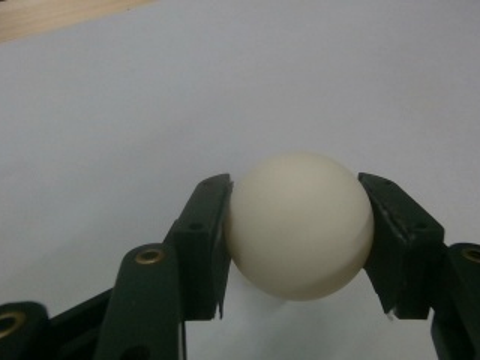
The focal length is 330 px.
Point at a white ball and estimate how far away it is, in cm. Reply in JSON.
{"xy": [299, 230], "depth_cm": 6.9}
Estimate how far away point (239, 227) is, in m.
0.08
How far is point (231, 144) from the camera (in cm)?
23.4
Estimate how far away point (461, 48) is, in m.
0.34
